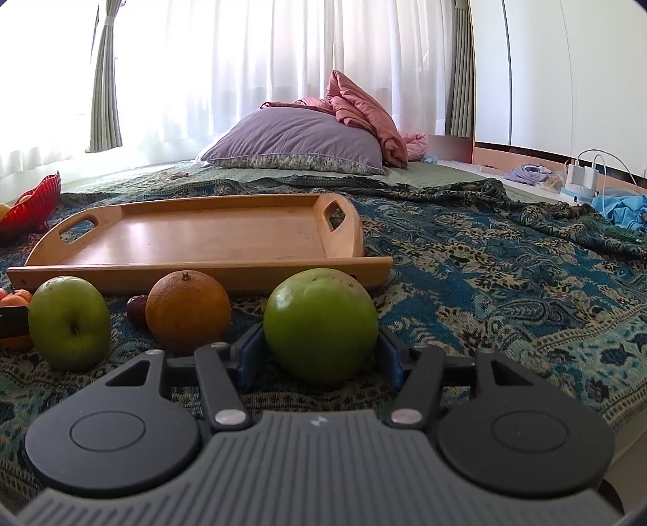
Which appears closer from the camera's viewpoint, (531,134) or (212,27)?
(531,134)

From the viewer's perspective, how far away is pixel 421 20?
4.454ft

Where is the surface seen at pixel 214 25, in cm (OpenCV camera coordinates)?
(-61.3, -135.9, 129.9)

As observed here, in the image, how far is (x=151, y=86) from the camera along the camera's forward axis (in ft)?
4.556

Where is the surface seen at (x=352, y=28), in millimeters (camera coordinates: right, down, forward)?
(189, -1337, 1386)

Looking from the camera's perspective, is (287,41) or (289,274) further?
(287,41)

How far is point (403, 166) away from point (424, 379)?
114.3 cm

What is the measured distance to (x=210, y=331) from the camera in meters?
0.151

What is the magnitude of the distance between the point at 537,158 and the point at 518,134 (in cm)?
16.4

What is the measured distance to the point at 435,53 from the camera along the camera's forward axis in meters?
1.451

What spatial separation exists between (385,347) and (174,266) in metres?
0.160

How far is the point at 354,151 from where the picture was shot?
0.907 metres

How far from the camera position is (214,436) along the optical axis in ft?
0.162

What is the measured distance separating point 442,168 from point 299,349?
121.6 centimetres

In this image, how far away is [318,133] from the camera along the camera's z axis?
0.963 meters

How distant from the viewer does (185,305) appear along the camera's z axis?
14.6 centimetres

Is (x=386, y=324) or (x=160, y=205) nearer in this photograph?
(x=386, y=324)

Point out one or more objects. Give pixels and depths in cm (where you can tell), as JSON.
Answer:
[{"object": "bedspread", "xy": [505, 275], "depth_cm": 24.3}, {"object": "sheer curtains", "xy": [251, 73], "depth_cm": 145.8}, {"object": "wardrobe", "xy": [566, 73]}, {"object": "green apple", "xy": [321, 323], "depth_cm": 11.3}]
